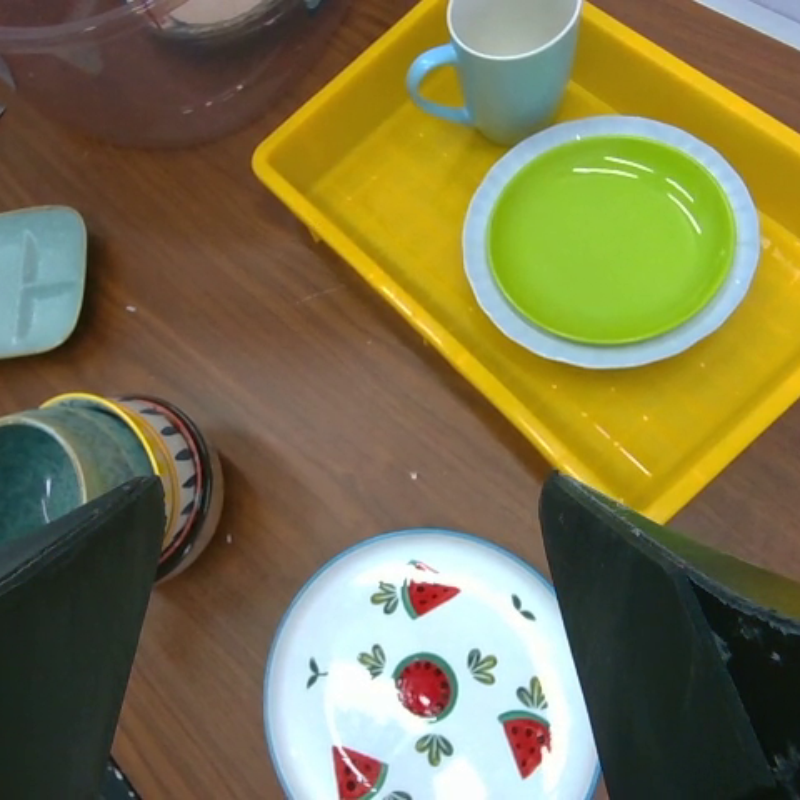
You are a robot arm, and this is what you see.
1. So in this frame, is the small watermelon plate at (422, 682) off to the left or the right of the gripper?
right
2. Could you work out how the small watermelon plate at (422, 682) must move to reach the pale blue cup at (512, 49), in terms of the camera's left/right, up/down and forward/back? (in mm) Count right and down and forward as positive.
(64, -413, 29)
